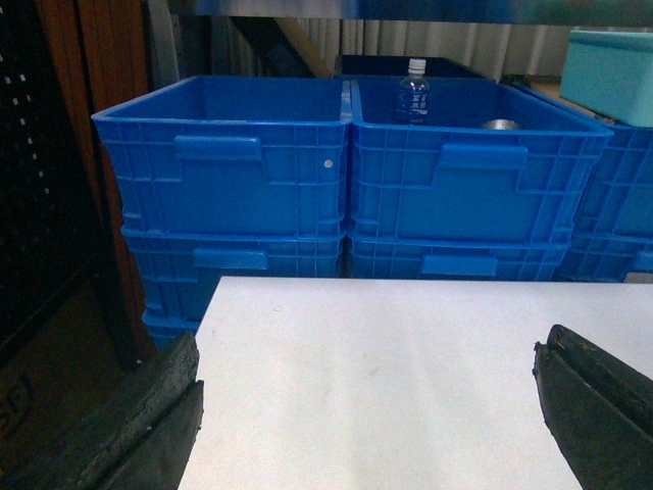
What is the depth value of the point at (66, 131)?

It's roughly 0.814 m from the lens.

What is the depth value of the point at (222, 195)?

It's roughly 0.534 m from the lens.

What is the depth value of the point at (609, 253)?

It's roughly 0.613 m from the lens.

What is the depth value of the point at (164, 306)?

It's roughly 0.632 m from the lens.

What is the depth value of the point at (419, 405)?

It's roughly 0.397 m from the lens.

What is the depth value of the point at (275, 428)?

It's roughly 0.371 m from the lens.

